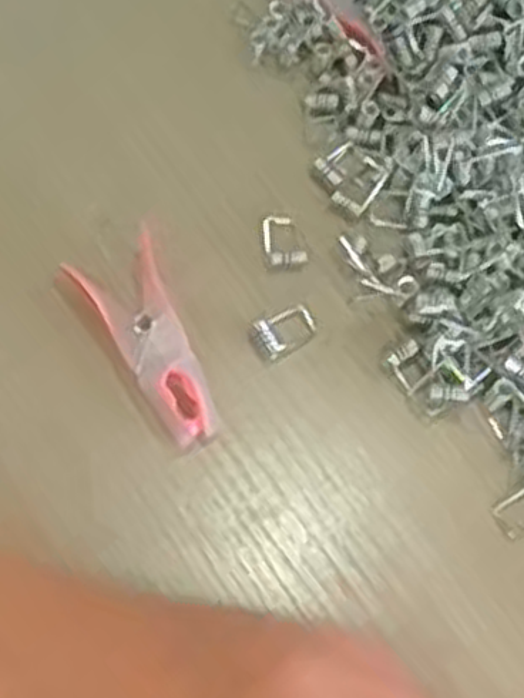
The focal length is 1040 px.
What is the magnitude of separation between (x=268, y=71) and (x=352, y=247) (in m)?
0.090

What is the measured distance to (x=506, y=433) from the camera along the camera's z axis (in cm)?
36.0

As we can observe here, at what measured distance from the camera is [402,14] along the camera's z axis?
0.423 meters

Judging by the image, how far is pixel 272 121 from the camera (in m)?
0.415

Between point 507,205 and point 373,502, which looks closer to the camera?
point 373,502

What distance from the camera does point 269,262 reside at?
384 millimetres

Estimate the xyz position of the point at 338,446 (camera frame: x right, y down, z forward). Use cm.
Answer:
(2.6, 3.3, 35.3)

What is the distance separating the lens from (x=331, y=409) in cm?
36.0

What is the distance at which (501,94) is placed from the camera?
15.82 inches

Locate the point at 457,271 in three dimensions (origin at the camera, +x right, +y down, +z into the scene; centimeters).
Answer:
(7.3, -2.9, 38.6)

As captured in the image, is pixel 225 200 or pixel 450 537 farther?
pixel 225 200

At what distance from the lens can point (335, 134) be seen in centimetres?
41.2

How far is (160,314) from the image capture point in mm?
356

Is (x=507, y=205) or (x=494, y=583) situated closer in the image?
(x=494, y=583)

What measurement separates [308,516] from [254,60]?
19.5 centimetres

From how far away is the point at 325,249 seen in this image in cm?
38.8

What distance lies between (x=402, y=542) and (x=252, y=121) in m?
0.177

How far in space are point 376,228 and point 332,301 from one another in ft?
0.115

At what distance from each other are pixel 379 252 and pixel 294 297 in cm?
3.8

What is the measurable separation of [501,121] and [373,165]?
0.052 m

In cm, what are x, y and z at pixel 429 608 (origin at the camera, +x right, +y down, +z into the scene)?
(5.3, 8.3, 33.1)
